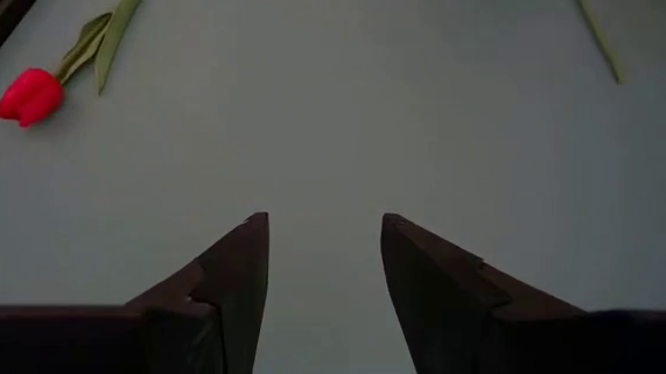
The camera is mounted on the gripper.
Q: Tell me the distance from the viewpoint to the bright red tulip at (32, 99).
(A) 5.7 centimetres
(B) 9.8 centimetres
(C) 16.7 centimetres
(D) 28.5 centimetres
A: D
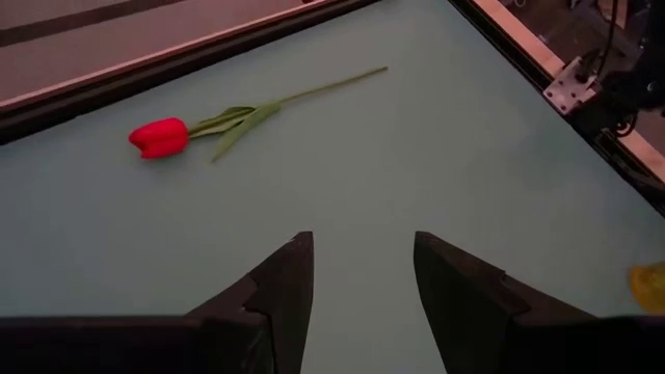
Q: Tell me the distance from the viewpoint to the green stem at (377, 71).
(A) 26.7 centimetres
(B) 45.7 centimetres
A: B
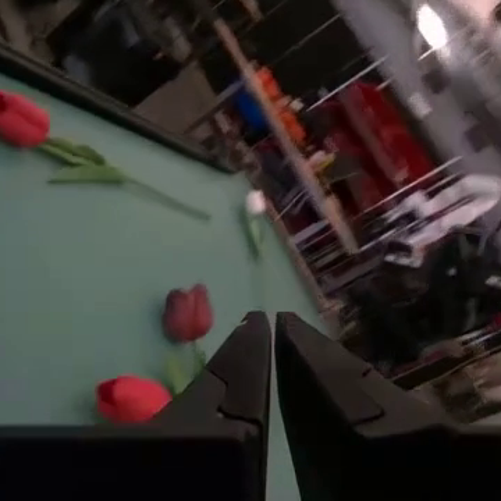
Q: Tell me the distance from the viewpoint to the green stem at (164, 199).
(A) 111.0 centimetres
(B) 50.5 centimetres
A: B
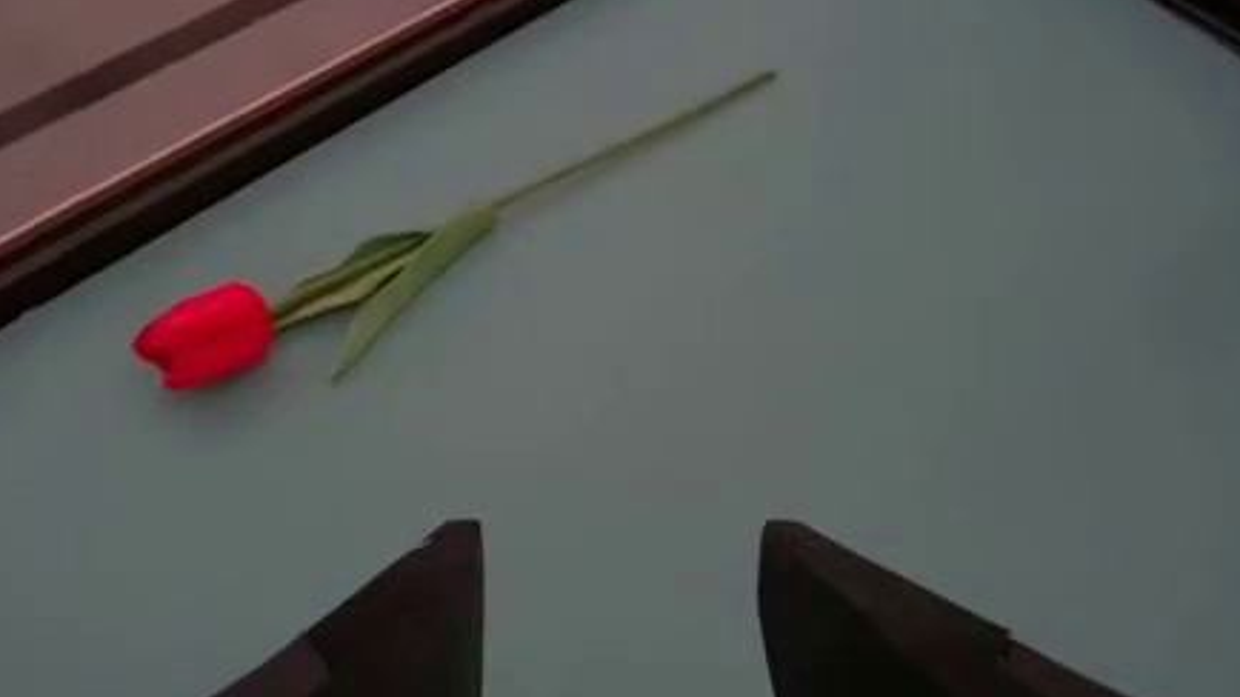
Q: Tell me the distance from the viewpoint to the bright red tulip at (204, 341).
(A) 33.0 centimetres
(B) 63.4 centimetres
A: A
